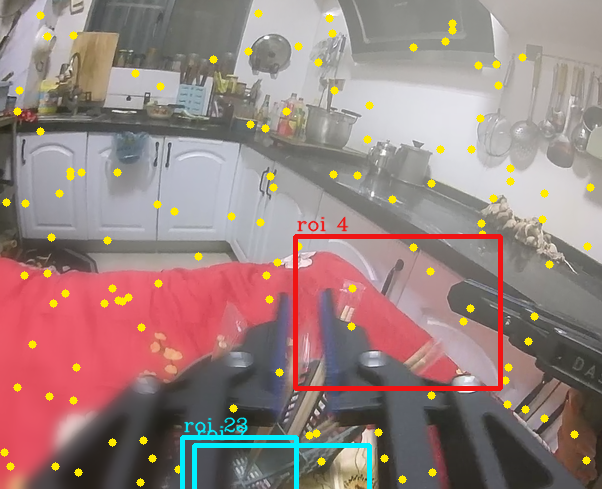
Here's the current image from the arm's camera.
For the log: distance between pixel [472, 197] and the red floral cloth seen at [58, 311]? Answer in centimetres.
122.7 centimeters
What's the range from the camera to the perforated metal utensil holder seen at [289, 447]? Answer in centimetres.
18.5 centimeters
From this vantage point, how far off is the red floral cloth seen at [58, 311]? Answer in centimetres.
32.4 centimeters
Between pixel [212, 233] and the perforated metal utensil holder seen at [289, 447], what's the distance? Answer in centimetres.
159.4 centimeters
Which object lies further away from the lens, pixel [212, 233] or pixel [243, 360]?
Pixel [212, 233]
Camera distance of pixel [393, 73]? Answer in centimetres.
128.8 centimeters
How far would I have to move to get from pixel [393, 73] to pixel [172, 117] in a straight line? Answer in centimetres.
128.5 centimeters
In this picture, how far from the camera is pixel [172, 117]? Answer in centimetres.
157.8 centimeters
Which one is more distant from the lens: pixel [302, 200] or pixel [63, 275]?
Pixel [302, 200]
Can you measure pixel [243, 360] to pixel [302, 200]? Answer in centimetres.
93.1 centimeters
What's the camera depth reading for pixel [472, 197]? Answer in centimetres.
98.5 centimeters
